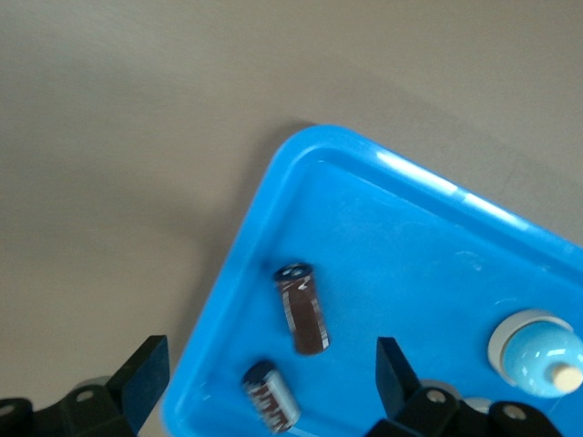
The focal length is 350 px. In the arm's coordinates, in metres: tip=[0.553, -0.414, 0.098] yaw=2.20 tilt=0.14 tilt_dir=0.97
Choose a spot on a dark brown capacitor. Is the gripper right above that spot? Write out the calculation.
Dark brown capacitor: at (303, 308)
Going straight down, the gripper lands at: (273, 284)
Gap right in the picture ≈ 0.020 m
Gap up in the picture ≈ -0.015 m
Picture right, in the arm's axes = (cos(yaw), sin(yaw)) = (cos(2.20), sin(2.20)) = (-0.589, 0.808)
Picture up, in the arm's axes = (-sin(yaw), cos(yaw)) = (-0.808, -0.589)
Move = gap right × picture right + gap up × picture up = 0.020 × (-0.589, 0.808) + (-0.015) × (-0.808, -0.589) = (0.000, 0.025) m
New position = tip + move = (0.553, -0.414) + (0.000, 0.025) = (0.553, -0.389) m
Distance to move = √(0.000² + 0.025²) = 0.025 m
Lined up (within 0.02 m)? 0.025 ≥ 0.02, so no
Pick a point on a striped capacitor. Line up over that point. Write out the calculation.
Striped capacitor: at (271, 394)
Going straight down, the gripper lands at: (273, 284)
Gap right in the picture ≈ -0.005 m
Gap up in the picture ≈ -0.085 m
Picture right, in the arm's axes = (cos(yaw), sin(yaw)) = (cos(2.20), sin(2.20)) = (-0.589, 0.808)
Picture up, in the arm's axes = (-sin(yaw), cos(yaw)) = (-0.808, -0.589)
Move = gap right × picture right + gap up × picture up = -0.005 × (-0.589, 0.808) + (-0.085) × (-0.808, -0.589) = (0.072, 0.046) m
New position = tip + move = (0.553, -0.414) + (0.072, 0.046) = (0.625, -0.368) m
Distance to move = √(0.072² + 0.046²) = 0.085 m
Lined up before moving (within 0.02 m)? 0.085 ≥ 0.02, so no
